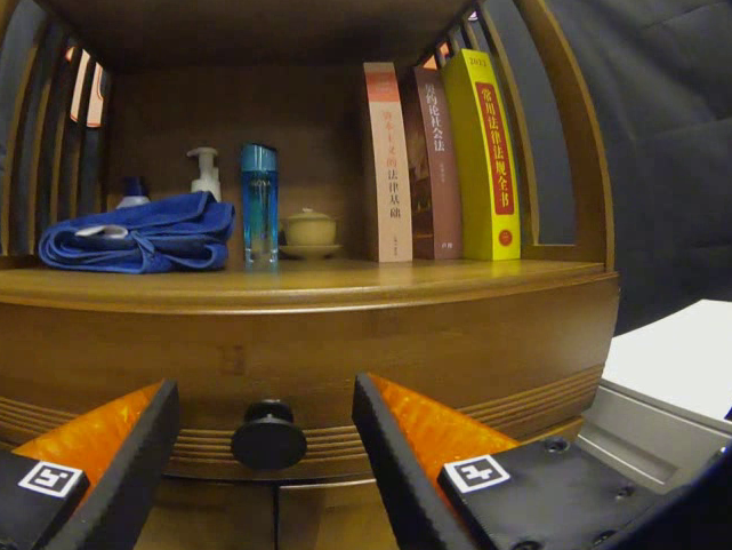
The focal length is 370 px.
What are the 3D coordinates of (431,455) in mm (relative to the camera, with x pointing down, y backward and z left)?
(62, -101, -24)

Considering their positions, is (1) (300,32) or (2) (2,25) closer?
(2) (2,25)

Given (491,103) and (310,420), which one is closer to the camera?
(310,420)

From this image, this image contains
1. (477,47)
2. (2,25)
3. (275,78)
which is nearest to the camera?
(2,25)

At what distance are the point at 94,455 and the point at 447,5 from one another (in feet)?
1.97

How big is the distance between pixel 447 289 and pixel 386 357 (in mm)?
61

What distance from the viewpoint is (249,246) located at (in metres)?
0.51

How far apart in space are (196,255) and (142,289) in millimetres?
129

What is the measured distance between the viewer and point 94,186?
1.430 feet

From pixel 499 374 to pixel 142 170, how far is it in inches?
22.87

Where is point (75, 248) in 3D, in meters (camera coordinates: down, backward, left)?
(-0.023, -0.284, 0.278)

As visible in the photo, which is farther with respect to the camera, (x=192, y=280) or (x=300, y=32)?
(x=300, y=32)

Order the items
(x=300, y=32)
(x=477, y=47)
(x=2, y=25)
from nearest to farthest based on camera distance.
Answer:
(x=2, y=25) < (x=477, y=47) < (x=300, y=32)

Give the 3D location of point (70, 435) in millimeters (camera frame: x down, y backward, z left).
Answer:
(64, -81, 87)

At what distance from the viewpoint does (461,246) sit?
0.45 metres

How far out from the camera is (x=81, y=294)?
176 millimetres

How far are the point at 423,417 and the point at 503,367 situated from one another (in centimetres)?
15.2

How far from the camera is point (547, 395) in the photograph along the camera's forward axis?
0.27m

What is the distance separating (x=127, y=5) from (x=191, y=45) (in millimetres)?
153

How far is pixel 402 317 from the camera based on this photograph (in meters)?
0.23

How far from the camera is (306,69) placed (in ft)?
1.78

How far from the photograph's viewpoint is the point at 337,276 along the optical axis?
12.06 inches

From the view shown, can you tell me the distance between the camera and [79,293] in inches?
6.96
